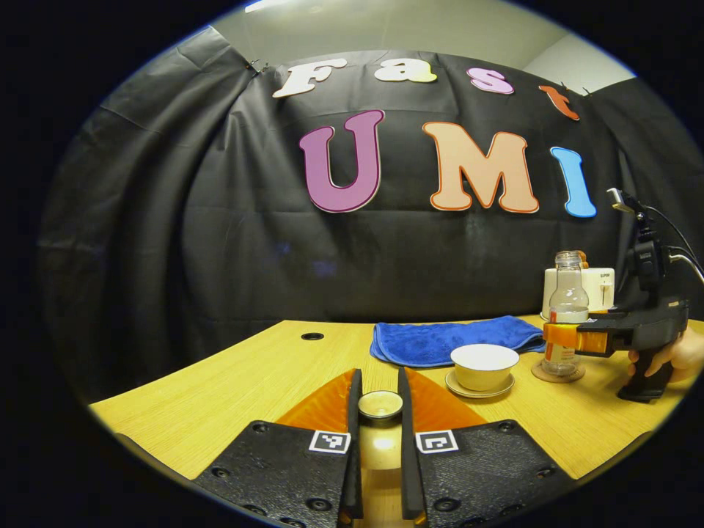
Along the viewing direction, how far away is the point at column 532, row 192?

About 50.8 centimetres

Along the viewing direction, how far away is the point at column 358, row 149?

About 52.1 centimetres

Along the viewing direction, how far away is the point at column 192, row 218?

About 54.5 centimetres

Along the viewing direction, how far away is the point at column 521, row 315?

About 54.5 centimetres

Along the viewing direction, how far away is the point at column 543, row 298?

About 51.8 centimetres

Along the viewing direction, how far away is the point at column 383, row 141?

About 58.4 centimetres

